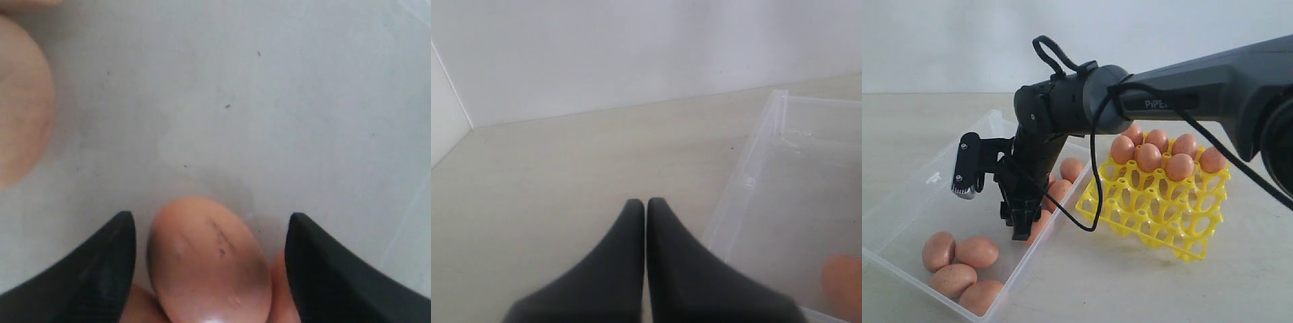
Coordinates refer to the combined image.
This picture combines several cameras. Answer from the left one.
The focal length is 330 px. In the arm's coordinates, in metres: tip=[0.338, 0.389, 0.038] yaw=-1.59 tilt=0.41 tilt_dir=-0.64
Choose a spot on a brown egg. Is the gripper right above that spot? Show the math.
Brown egg: pixel (205, 258)
Where the gripper would land: (212, 235)
Error right in the picture ≈ -0.005 m
Error up in the picture ≈ -0.003 m
Picture right, in the arm's axes = (cos(yaw), sin(yaw)) = (cos(-1.59), sin(-1.59)) = (-0.019, -1.000)
Picture up, in the arm's axes = (-sin(yaw), cos(yaw)) = (1.000, -0.019)
Move = error right * picture right + error up * picture up = -0.005 * (-0.019, -1.000) + (-0.003) * (1.000, -0.019) = (-0.003, 0.005) m
Goal = tip + move = (0.338, 0.389) + (-0.003, 0.005) = (0.335, 0.394) m
Distance to move = sqrt((-0.003)^2 + 0.005^2) = 0.006 m
Lined up (within 0.02 m)? 0.006 < 0.02, so yes
